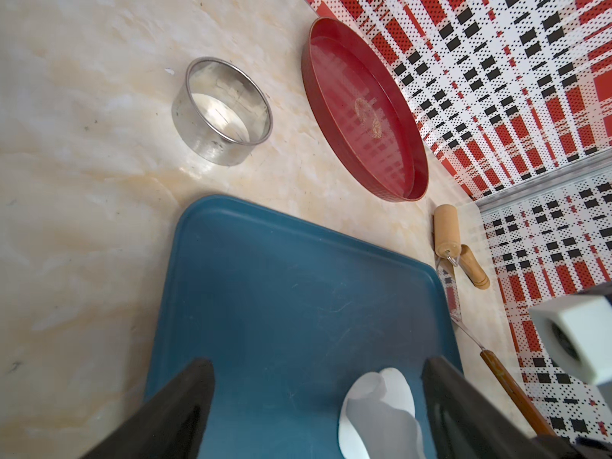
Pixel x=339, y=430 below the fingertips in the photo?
yes
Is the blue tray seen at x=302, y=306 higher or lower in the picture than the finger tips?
higher
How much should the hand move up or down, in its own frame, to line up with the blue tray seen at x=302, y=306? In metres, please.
down 0.064 m
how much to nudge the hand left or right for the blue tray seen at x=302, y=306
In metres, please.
left 0.011 m
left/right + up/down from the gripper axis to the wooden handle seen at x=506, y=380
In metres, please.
right 0.244 m, down 0.223 m
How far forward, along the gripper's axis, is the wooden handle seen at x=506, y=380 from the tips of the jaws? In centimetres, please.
14.7 cm
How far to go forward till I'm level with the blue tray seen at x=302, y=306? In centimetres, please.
10.0 cm
